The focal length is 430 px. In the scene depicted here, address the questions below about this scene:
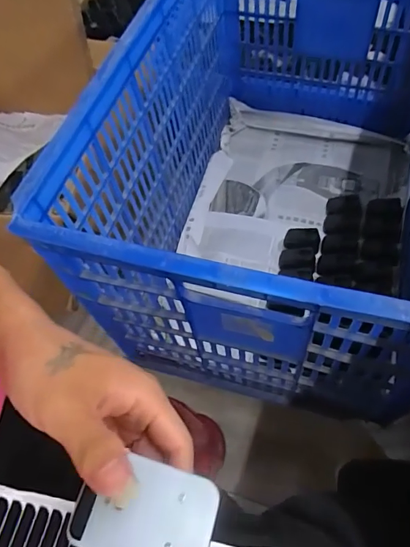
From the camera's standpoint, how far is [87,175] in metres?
0.520

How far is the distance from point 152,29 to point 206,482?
56.6 cm

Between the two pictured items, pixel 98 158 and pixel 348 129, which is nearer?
pixel 98 158

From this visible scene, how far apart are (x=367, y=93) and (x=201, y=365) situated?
64.5 centimetres

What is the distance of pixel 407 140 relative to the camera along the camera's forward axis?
2.908ft

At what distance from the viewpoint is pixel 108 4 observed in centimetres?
133.5

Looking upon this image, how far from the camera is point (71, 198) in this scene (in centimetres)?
48.8

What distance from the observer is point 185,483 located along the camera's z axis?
218 millimetres

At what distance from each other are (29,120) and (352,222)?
839 mm

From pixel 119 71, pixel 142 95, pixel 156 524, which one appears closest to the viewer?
pixel 156 524

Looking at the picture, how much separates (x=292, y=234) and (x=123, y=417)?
622 mm

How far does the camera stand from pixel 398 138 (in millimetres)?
894

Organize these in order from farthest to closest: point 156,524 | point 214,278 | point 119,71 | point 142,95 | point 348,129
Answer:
point 348,129 > point 142,95 > point 119,71 > point 214,278 > point 156,524

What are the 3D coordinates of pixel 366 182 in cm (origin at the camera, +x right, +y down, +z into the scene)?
(34.4, -19.3, 87.8)

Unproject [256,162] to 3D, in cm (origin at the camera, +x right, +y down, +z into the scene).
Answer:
(11.6, -24.5, 93.0)

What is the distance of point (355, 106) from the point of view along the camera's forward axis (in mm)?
885

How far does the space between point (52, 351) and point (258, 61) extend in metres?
1.005

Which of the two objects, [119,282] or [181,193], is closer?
[119,282]

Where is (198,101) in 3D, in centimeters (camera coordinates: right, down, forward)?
(-1.0, -32.3, 80.2)

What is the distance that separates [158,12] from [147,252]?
1.282ft

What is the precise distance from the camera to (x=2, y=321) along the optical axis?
26.3 centimetres

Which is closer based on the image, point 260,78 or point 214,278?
point 214,278

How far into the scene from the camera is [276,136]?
956 millimetres
